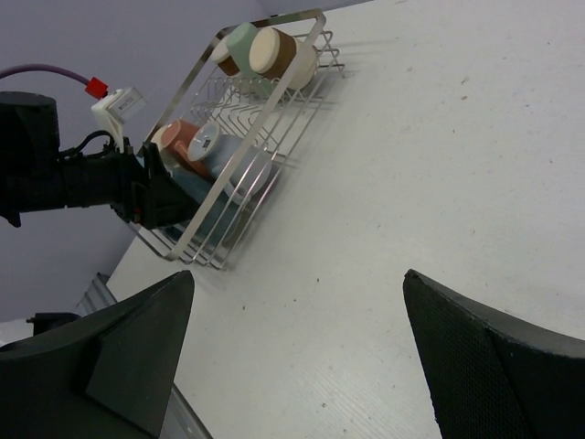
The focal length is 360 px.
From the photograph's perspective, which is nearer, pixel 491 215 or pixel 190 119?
pixel 491 215

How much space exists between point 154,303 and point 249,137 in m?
0.377

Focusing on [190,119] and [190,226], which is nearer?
[190,226]

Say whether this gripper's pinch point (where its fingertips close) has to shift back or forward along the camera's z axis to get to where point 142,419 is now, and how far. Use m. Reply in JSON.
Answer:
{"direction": "back", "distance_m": 0.049}

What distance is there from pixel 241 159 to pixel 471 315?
1.452ft

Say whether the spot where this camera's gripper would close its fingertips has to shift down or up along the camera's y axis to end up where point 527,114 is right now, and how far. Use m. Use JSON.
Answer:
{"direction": "up", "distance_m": 0.130}

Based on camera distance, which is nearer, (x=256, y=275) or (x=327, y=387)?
(x=327, y=387)

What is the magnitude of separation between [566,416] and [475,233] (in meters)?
0.307

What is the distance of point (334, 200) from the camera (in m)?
0.470

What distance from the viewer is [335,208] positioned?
46.2 cm

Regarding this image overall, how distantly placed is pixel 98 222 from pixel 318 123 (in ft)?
1.724

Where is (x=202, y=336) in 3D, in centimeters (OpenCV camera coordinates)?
(-13.8, 15.8, 51.0)

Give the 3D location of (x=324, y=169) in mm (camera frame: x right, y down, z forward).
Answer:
(34, -78, 508)

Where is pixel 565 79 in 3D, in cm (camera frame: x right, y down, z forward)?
(26.5, -14.6, 35.4)

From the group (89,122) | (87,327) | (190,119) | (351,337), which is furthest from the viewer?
(190,119)

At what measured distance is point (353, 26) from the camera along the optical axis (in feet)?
2.058

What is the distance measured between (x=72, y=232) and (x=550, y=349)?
0.848m

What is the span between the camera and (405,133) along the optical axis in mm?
448

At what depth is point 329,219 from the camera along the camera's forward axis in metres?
0.460

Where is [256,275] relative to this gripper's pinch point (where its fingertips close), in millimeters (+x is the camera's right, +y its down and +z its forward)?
(-58, 52, 346)

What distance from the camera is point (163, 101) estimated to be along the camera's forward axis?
0.783 metres

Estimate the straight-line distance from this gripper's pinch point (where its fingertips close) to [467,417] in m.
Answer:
0.080

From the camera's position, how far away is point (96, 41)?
0.673 meters

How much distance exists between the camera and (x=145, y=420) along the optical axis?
0.337 ft

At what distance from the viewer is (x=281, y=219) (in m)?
0.514

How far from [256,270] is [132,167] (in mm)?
204

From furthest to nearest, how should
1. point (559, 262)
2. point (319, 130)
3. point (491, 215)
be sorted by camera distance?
1. point (319, 130)
2. point (491, 215)
3. point (559, 262)
